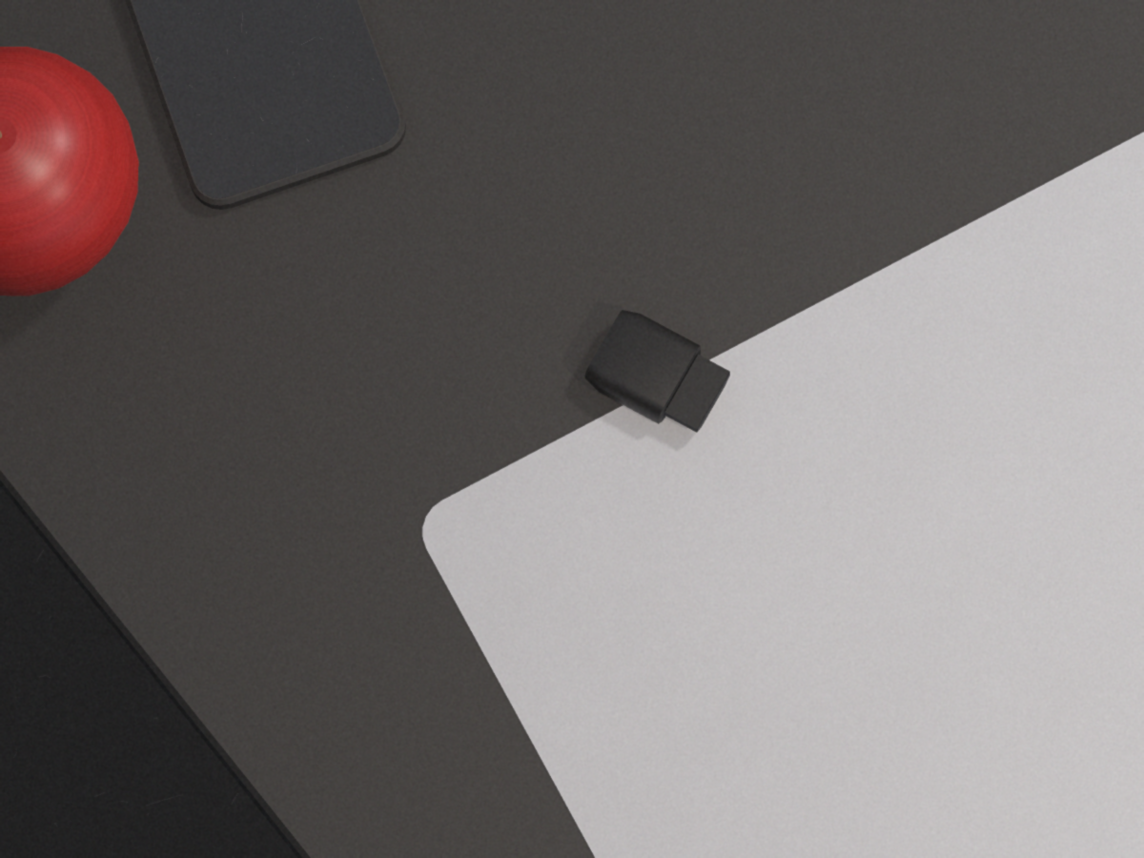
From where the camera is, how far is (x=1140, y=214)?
5.463 ft

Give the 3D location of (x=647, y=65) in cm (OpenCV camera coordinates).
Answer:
(2.6, -12.6, 168.2)

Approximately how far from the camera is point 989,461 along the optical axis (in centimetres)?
164.4

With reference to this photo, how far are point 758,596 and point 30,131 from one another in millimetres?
287

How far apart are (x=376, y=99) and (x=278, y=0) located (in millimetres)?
50

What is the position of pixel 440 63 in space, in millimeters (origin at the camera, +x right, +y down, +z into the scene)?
(-45, -126, 1683)

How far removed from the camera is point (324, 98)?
5.485 ft

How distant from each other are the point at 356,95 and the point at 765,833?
0.29 meters

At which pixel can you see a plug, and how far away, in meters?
(656, 372), 1.639 meters

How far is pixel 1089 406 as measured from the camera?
164.8 centimetres

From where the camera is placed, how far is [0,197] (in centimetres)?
159.6

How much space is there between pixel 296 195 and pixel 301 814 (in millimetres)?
215

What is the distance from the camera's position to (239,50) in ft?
5.50

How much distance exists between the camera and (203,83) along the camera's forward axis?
1.67 meters

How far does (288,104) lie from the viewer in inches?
65.81
